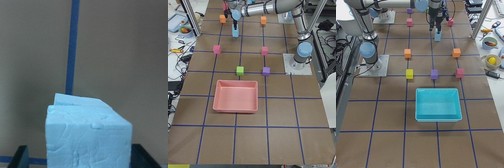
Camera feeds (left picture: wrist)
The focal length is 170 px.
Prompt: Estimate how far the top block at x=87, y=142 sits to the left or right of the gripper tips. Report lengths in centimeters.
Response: Roughly 0.4 cm to the right for the top block at x=87, y=142.

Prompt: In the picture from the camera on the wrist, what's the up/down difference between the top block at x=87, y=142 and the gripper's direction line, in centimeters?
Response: I'd say 2.4 cm up.

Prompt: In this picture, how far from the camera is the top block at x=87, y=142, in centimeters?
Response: Close to 11.8 cm.

